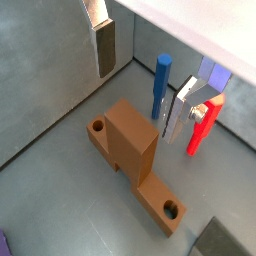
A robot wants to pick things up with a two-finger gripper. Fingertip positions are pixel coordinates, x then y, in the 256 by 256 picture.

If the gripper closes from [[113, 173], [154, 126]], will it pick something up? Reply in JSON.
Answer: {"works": true}

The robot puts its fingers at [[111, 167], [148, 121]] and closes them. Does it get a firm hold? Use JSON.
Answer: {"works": true}

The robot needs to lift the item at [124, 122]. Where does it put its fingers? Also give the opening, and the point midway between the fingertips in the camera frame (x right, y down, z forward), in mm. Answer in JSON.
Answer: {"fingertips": [[125, 181], [165, 143]], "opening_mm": 65, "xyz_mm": [27, 30, 192]}

